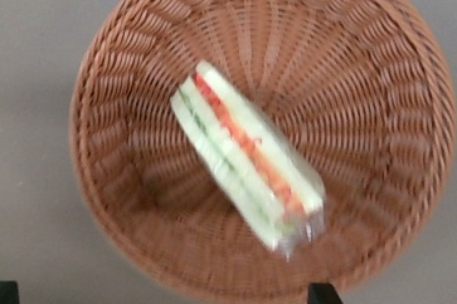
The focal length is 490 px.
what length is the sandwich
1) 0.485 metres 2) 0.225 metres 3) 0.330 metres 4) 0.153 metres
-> 4
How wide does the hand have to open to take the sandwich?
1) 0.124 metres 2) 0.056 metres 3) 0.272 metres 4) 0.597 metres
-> 2
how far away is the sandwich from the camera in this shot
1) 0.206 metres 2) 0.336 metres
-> 2
